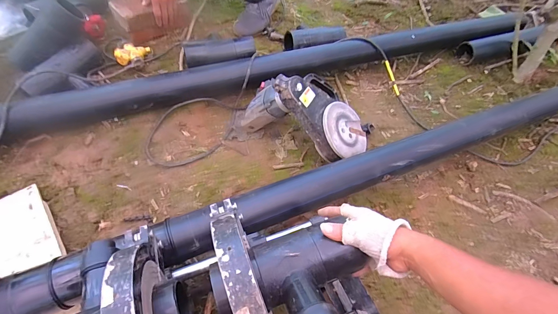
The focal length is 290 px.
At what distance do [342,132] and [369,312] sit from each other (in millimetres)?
451

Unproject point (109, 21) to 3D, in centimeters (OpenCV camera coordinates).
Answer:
(-61.4, -48.8, 106.3)

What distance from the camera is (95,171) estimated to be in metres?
0.761

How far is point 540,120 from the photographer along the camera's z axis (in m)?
1.036

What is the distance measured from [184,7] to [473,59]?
110.5cm

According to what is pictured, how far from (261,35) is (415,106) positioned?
633 mm

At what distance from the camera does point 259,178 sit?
0.807m

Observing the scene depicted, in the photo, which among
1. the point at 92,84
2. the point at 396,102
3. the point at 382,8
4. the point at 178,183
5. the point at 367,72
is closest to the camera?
the point at 178,183

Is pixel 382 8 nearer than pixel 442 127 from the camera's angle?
No

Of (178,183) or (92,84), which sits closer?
(178,183)

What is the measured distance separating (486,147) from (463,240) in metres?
0.351

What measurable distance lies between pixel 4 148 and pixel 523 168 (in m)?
1.512

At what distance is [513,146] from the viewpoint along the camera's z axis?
3.178 feet

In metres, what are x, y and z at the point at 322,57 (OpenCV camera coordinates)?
(0.143, -0.324, 0.957)

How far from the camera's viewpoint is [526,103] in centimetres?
93.9

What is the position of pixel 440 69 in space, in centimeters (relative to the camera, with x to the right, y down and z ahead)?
(63.6, -34.4, 115.9)

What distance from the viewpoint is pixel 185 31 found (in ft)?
3.504

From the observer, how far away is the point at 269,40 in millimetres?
1138

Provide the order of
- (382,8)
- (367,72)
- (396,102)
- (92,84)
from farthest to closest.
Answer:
(382,8) → (367,72) → (396,102) → (92,84)

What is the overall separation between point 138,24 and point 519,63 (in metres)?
1.438

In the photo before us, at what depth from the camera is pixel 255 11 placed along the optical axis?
110.5 cm

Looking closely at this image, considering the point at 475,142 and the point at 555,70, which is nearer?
the point at 475,142

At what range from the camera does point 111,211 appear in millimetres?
732
